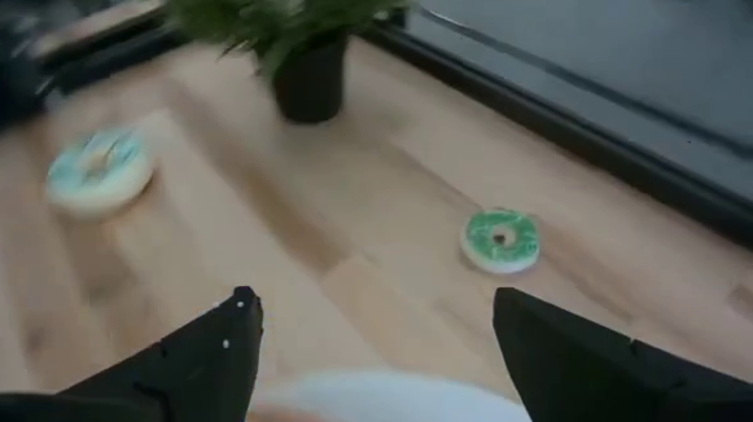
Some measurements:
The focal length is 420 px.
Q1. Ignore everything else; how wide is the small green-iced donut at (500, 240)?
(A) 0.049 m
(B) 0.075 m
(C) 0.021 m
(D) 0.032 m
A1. A

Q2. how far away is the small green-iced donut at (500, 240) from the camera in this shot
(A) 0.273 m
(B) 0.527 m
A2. A

